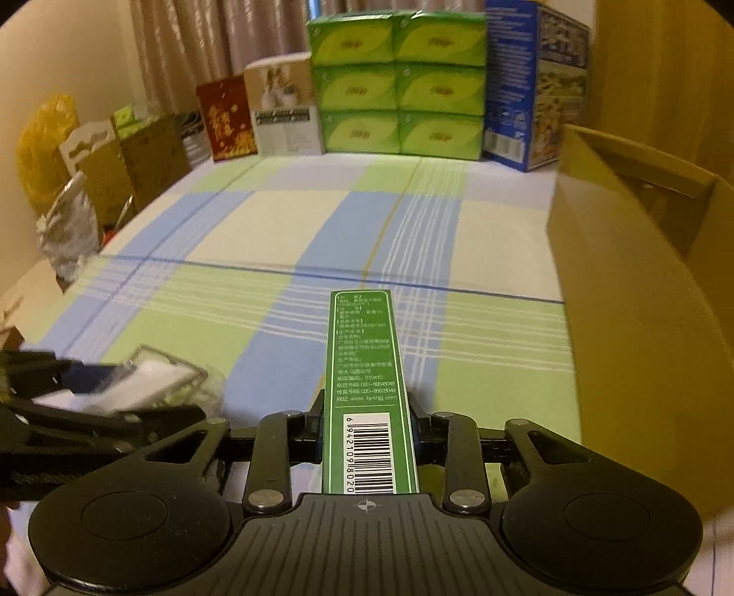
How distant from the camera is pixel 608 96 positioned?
41.9cm

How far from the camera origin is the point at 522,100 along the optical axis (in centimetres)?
38.1

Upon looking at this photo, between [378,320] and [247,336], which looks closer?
[378,320]

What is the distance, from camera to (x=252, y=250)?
34.9cm

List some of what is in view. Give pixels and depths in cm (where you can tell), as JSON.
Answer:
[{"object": "cardboard box", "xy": [633, 284], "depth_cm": 13.1}, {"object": "narrow green carton", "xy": [363, 367], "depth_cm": 12.1}, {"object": "clear plastic case", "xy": [156, 376]}]

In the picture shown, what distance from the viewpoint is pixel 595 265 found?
186 mm

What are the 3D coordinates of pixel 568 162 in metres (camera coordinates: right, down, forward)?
(0.182, -0.138, 0.246)

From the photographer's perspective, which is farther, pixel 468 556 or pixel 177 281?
pixel 177 281

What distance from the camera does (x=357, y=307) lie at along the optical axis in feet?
0.484

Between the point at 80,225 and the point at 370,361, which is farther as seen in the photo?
the point at 80,225

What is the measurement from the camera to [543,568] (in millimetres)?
37

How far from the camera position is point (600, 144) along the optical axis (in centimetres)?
24.1

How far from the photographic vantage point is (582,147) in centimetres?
20.1

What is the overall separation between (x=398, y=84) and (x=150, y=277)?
42.7 centimetres

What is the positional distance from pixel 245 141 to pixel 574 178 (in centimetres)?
55.0

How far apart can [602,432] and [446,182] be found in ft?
1.230

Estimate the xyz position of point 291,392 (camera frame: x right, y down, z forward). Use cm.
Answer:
(-4.8, 5.0, 22.3)

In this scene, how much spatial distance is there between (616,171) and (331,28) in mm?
423
